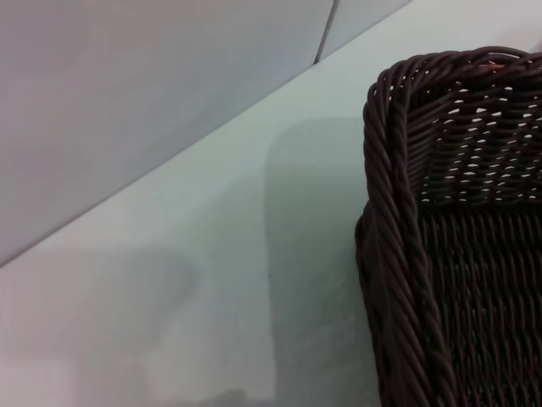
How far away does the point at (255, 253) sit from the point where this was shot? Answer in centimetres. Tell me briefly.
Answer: From the lens, the point at (255, 253) is about 29.7 cm away.
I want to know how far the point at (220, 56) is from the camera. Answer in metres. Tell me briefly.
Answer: Looking through the camera, the point at (220, 56) is about 0.265 m away.
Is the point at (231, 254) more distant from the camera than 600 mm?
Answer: no
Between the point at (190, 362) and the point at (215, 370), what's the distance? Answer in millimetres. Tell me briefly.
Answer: The point at (215, 370) lies at a distance from the point at (190, 362) of about 13 mm.
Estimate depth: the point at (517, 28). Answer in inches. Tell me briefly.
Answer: The z-distance from the camera to the point at (517, 28) is 15.1 in.
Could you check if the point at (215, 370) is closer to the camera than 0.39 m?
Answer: yes
